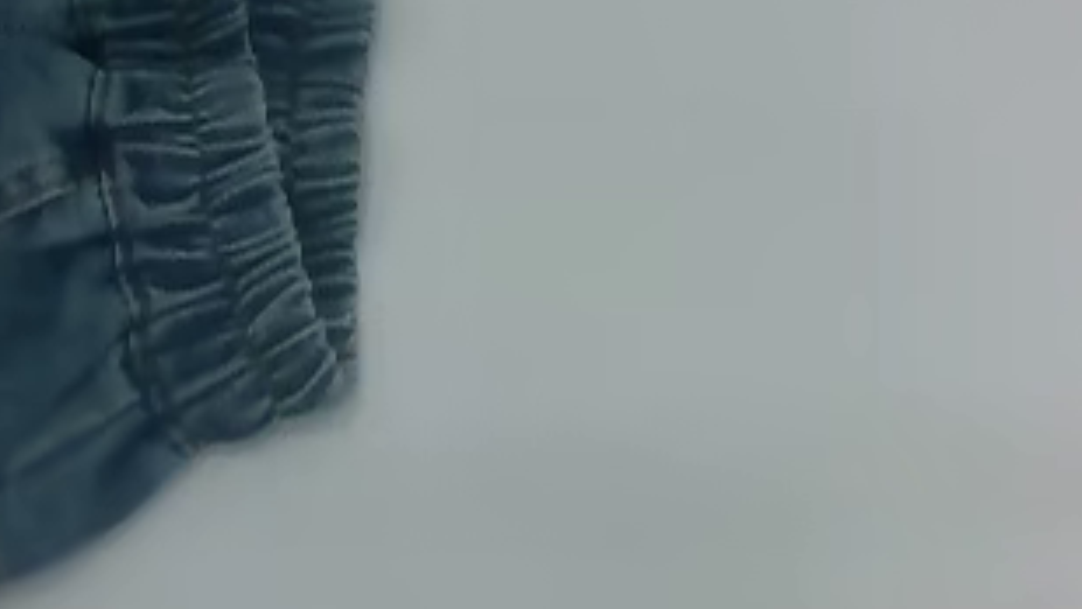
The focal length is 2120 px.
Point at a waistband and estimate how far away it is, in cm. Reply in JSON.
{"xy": [225, 152], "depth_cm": 51.0}
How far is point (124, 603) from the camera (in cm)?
46.1
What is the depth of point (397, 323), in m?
0.494
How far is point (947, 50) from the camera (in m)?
0.523
